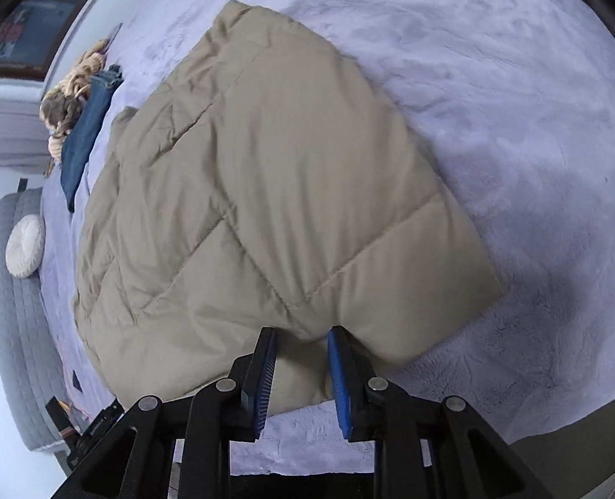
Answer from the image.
The spot at column 292, row 69 appears at a camera distance of 0.12 meters.
The direct distance between the spot at column 292, row 69 and the spot at column 293, row 298 works out to 0.12 meters.
Of the spot at column 429, row 293 and the spot at column 105, row 319, the more distant from the viewpoint is the spot at column 105, row 319.
The real-world distance between the spot at column 105, row 319 and the spot at column 429, row 293 is approximately 0.27 meters.
From where the picture was taken, the spot at column 293, row 298 is about 0.12 meters away.
